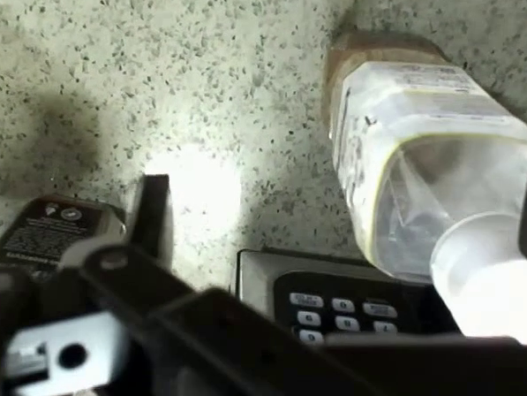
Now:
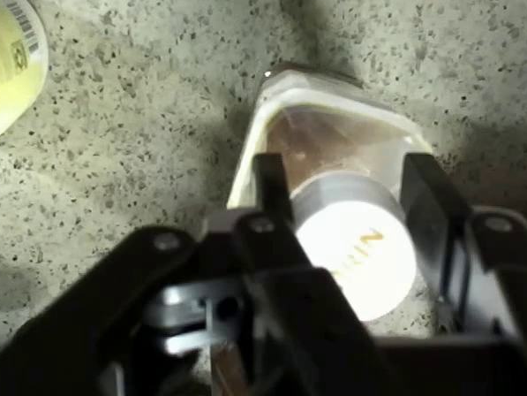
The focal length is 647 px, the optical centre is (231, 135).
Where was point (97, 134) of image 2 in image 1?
out of view
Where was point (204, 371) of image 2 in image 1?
hidden
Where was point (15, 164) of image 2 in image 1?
out of view
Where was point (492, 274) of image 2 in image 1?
on the gripper
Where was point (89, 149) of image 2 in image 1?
out of view
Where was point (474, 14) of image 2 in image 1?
[314, 56]
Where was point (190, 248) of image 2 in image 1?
on the gripper
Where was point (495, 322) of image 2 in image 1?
on the gripper
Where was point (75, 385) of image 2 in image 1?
on the gripper
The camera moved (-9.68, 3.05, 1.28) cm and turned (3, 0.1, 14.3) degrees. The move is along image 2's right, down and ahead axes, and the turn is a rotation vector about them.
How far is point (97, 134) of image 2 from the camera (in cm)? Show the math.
Same point in image 1: out of view, so can't triangulate
Depth ≈ 36.1 cm
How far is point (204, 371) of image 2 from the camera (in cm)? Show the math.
Same point in image 1: hidden, so can't triangulate
Depth ≈ 40.9 cm
